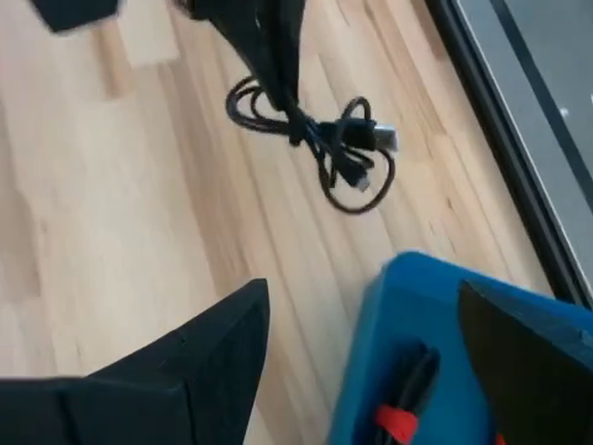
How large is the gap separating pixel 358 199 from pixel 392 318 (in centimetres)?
10.0

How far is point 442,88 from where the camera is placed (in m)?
0.379

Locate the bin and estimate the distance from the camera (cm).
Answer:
(449, 391), 30.2 cm

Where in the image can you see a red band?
(399, 414)

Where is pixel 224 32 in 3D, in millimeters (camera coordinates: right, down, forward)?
(-35, -93, 200)

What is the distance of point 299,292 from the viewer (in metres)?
0.307

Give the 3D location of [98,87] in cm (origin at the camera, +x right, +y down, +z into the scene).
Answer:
(-15.5, -10.6, 32.9)

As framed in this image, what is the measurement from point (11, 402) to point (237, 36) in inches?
7.69

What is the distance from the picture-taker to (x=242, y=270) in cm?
30.6

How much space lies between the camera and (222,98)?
342 millimetres

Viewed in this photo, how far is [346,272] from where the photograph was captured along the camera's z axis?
316 millimetres

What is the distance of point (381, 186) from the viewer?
34.1cm

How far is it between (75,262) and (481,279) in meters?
0.280

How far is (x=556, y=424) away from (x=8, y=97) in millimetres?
384

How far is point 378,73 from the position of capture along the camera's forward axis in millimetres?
372

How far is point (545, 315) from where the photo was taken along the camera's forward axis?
0.258 ft

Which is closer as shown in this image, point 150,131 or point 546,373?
point 546,373

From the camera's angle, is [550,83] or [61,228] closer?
[61,228]
